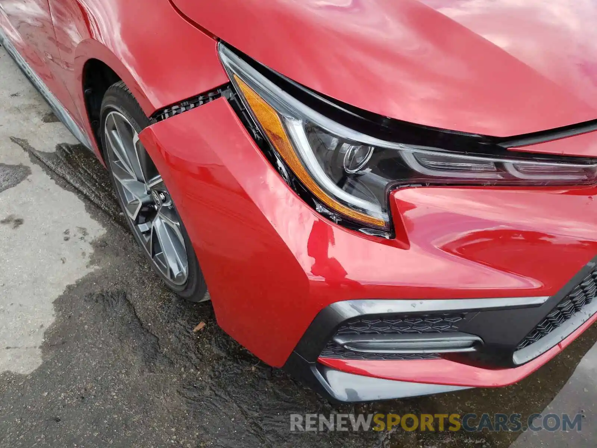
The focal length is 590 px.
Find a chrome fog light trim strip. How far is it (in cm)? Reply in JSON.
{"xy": [410, 342], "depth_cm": 113.9}
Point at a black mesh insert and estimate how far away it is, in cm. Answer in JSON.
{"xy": [392, 330], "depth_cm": 112.7}
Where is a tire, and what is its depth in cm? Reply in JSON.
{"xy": [148, 201], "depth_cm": 161.4}
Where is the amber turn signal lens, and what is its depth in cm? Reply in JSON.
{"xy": [290, 155], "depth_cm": 106.6}
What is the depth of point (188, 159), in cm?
114.0
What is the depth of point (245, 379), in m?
1.482
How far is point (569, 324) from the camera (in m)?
1.250
